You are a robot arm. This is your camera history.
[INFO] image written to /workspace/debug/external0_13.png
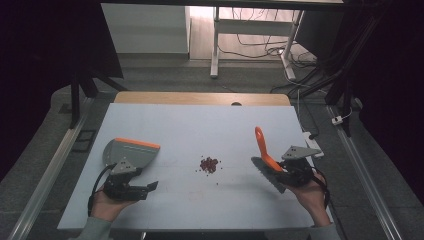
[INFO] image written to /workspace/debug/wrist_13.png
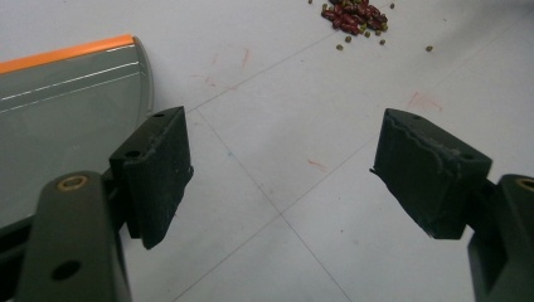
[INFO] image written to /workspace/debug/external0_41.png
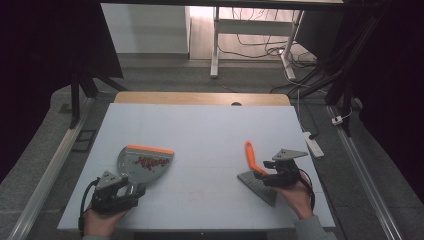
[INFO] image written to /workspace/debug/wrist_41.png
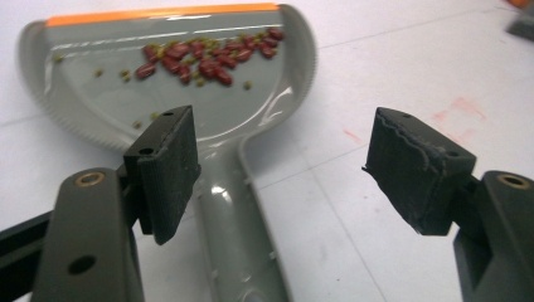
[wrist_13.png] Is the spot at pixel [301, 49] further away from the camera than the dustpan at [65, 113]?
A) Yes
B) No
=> A
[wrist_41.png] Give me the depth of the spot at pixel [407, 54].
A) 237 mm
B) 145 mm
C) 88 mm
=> A
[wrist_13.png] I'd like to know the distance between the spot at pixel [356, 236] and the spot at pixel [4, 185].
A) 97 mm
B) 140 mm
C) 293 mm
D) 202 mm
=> D
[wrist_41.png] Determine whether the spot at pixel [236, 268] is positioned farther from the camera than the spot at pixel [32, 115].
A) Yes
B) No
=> B
